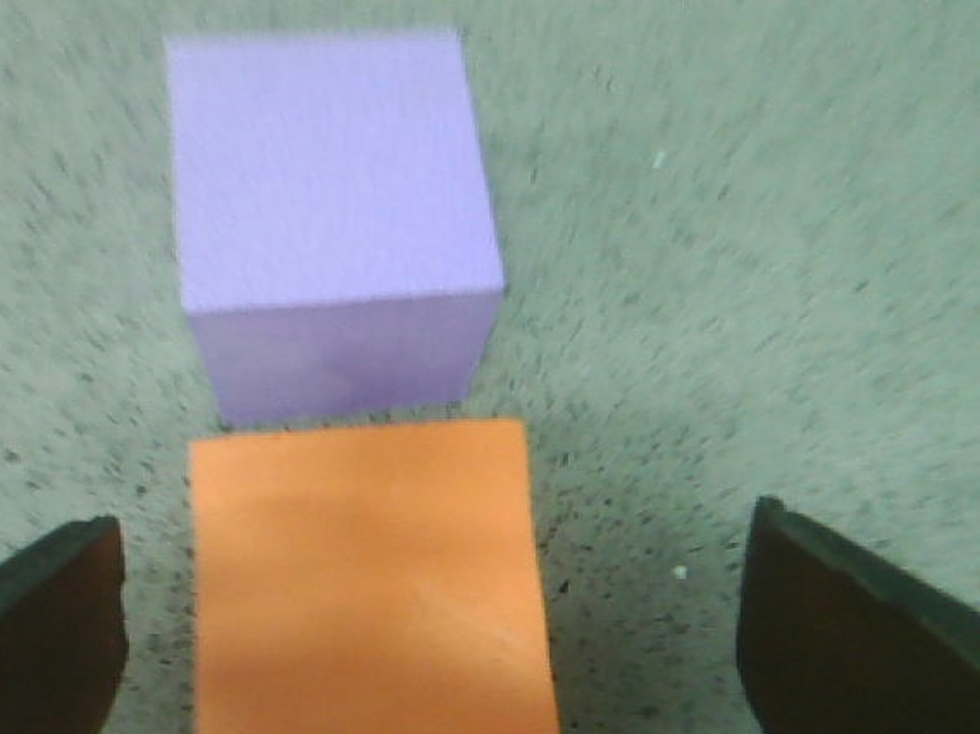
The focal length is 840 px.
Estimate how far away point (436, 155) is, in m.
0.17
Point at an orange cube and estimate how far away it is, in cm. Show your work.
Position in the image: (372, 671)
Edge pixels: (197, 635), (542, 613)
Span in pixels = sqrt((542 - 197)**2 + (635 - 613)**2) = 346 px
Actual span ~ 5.6 cm
Distance from the camera = focal length * actual span / span in pixels = 840 * 5.6 / 346 = 13.6 cm
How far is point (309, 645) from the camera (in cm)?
13.6
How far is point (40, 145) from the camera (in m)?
0.23
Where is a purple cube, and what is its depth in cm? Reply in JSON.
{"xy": [343, 276], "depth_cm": 15.9}
